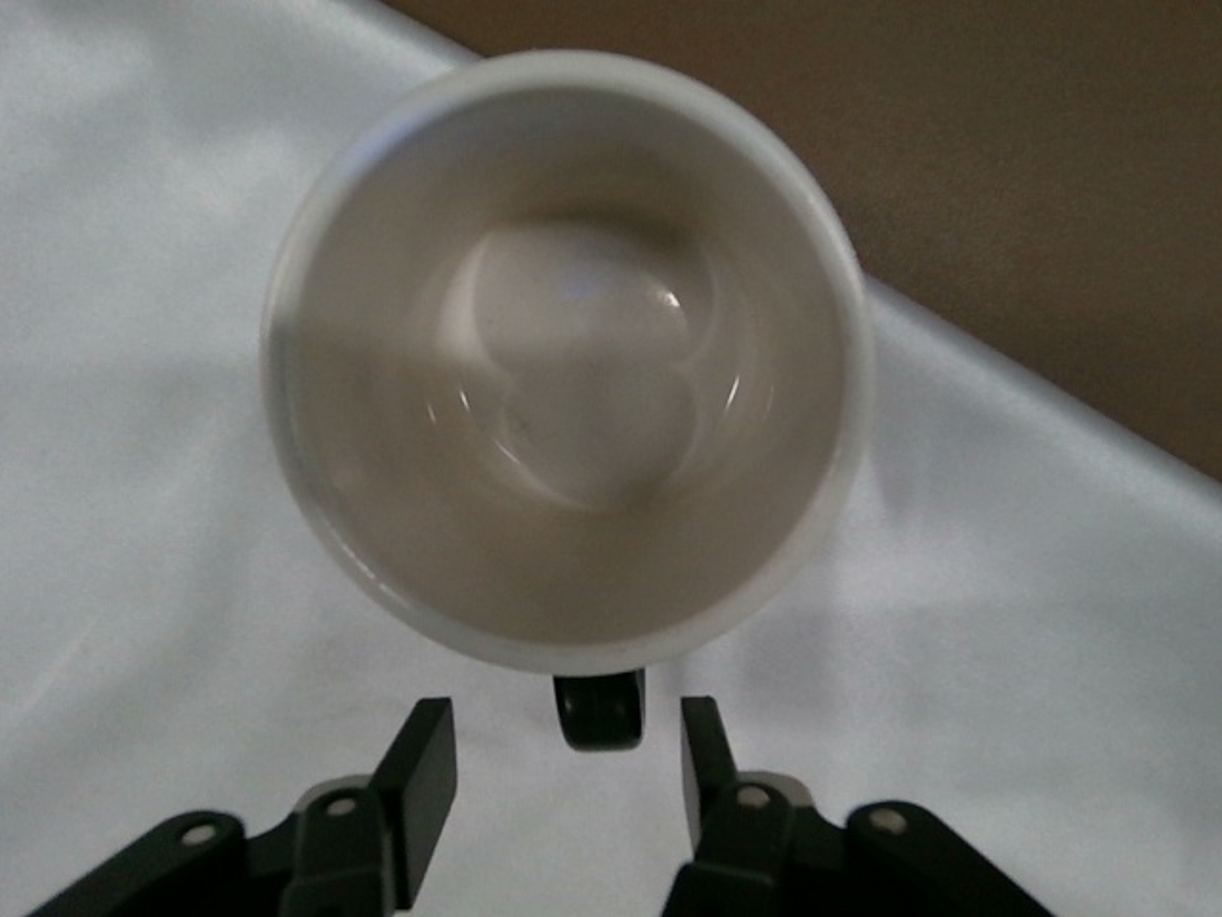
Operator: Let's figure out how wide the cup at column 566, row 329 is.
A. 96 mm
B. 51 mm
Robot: A. 96 mm
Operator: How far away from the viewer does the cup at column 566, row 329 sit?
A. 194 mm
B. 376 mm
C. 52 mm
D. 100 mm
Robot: A. 194 mm
